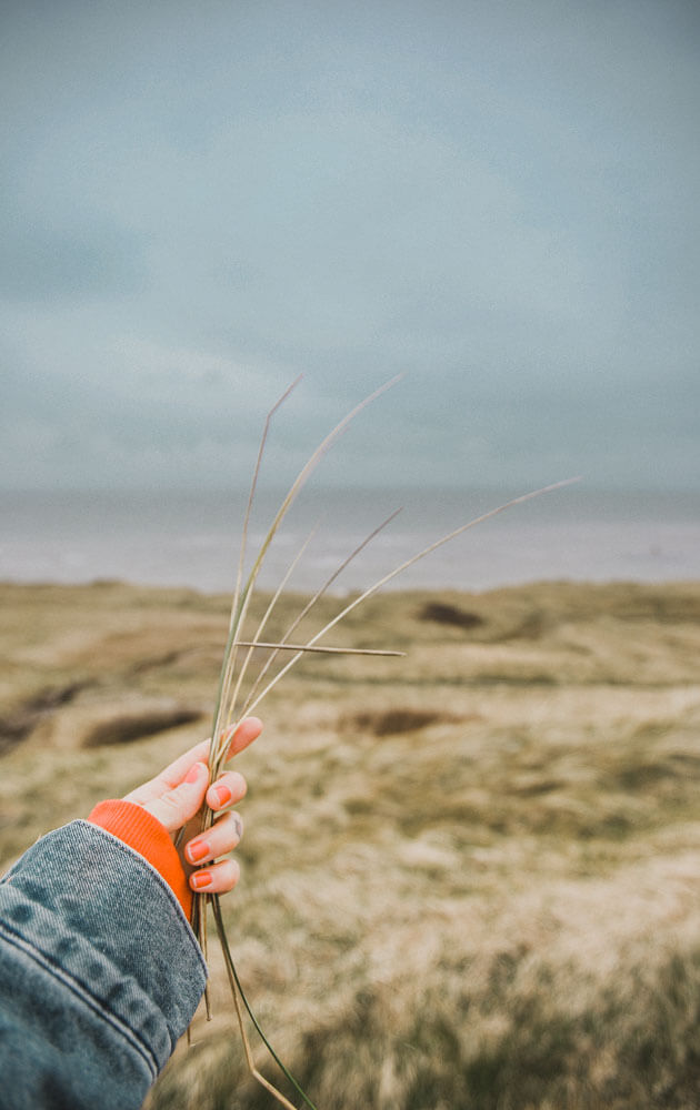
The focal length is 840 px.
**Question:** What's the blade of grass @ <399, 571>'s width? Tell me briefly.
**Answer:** Roughly 0.3 cm.

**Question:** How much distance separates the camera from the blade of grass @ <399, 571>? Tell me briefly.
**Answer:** 50.8 cm or so.

